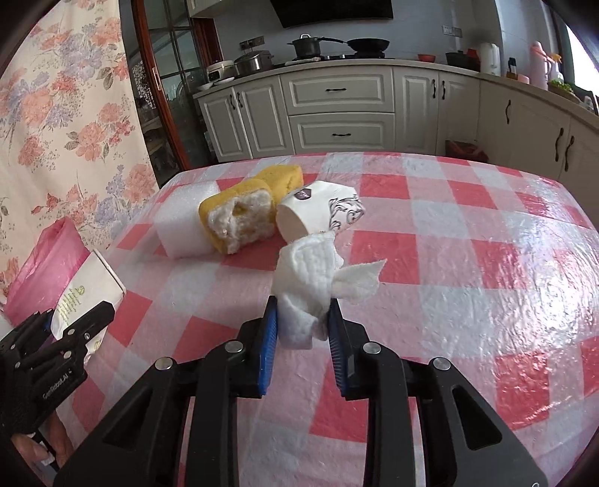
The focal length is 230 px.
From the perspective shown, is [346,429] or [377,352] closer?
[377,352]

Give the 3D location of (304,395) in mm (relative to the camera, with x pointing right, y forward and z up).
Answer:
(2, 115, -86)

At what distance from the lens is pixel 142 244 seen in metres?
0.266

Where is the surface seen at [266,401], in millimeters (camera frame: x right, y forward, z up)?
(-21, 116, -92)

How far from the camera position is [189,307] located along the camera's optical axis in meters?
0.176

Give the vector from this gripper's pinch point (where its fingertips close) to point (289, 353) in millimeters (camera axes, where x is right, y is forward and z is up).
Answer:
(-8, 8, -31)

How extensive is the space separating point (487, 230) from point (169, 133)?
79.52 inches

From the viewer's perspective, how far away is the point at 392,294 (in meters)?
0.154

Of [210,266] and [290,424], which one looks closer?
[290,424]

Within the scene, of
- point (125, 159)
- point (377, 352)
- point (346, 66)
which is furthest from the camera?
point (346, 66)

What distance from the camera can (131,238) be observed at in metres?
0.284

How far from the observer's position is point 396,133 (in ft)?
4.242

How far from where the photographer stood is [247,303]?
0.171 metres

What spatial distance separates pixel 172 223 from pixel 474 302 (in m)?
0.267

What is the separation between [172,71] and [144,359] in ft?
7.344

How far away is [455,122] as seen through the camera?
42.16 inches

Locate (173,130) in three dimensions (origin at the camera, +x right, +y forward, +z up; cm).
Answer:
(-102.9, 149.0, 95.1)

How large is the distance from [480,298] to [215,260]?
0.232m

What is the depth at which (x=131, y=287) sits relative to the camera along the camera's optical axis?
0.678ft

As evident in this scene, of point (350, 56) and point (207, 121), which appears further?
point (207, 121)

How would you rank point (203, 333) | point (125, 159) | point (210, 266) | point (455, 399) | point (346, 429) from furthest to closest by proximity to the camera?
point (125, 159) → point (210, 266) → point (203, 333) → point (346, 429) → point (455, 399)

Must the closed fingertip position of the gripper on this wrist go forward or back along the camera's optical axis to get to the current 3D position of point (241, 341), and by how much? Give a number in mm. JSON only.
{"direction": "back", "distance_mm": 49}

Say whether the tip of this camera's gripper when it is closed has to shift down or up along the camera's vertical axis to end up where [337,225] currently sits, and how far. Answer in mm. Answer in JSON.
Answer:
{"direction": "up", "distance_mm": 52}

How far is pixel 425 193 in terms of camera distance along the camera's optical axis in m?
0.232

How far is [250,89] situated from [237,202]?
1645 mm

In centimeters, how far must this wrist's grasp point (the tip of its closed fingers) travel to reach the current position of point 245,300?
6.2

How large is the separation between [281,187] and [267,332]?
0.177 m
